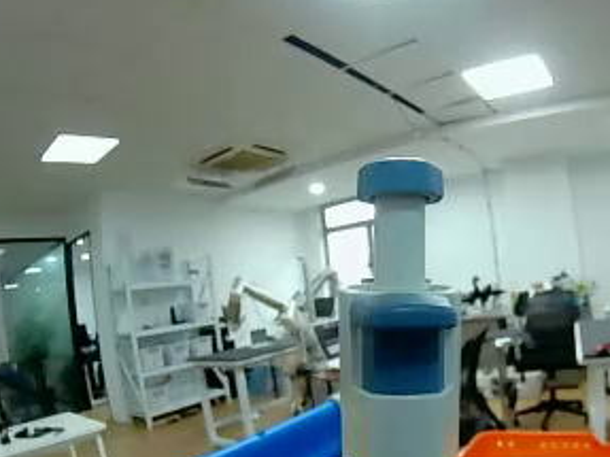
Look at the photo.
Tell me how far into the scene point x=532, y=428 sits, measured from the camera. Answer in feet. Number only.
8.6
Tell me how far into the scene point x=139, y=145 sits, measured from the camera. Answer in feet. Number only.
12.6
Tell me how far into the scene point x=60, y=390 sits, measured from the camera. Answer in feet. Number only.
16.6
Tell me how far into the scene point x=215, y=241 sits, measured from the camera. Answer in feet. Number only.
18.8
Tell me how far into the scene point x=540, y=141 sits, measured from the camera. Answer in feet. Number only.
14.4
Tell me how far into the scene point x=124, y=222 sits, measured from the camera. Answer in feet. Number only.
16.0
